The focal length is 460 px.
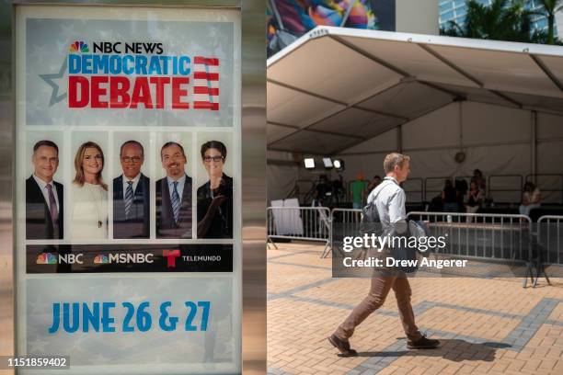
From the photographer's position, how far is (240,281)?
246 centimetres

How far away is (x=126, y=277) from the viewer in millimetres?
2439

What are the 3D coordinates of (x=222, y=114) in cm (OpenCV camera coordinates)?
(-31, -39, 243)

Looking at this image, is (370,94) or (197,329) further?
(370,94)

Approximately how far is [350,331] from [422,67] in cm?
965

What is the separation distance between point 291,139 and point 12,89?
49.3 feet

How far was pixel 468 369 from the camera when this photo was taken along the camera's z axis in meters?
3.79

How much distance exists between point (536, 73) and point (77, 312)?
10.5m

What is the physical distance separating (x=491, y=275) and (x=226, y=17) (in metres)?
7.23

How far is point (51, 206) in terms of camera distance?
7.89 ft

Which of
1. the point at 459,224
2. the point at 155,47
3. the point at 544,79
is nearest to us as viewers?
the point at 155,47

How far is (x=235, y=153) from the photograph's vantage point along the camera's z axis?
2.45 metres

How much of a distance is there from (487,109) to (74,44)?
1823 centimetres

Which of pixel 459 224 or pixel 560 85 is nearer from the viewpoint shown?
pixel 459 224

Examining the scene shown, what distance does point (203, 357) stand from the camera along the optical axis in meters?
2.48

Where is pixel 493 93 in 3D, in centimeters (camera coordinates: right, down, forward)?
(693, -308, 1503)

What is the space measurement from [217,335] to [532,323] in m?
4.12

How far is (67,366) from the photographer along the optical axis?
2.42 meters

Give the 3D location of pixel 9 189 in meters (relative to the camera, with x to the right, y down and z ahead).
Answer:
(-1.36, 0.01, 2.30)

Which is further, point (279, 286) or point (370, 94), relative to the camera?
point (370, 94)

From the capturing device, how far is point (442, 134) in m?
19.1

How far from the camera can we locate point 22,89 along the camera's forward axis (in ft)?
7.70

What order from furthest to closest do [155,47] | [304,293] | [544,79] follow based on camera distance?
[544,79], [304,293], [155,47]
